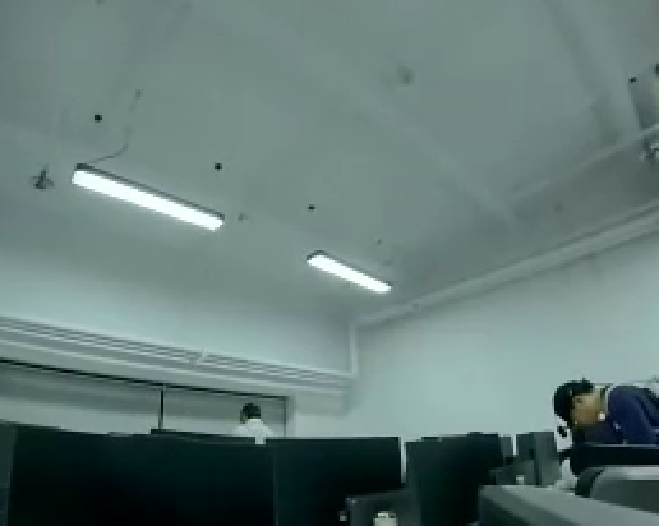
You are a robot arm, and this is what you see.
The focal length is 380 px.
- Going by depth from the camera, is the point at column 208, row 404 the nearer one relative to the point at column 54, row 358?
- no
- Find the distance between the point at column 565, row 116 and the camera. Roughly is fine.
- 3.1 meters
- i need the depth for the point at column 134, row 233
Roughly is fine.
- 3.7 meters
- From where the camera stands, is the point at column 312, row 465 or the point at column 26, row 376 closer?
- the point at column 312, row 465
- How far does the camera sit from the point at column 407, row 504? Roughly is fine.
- 1.3 meters
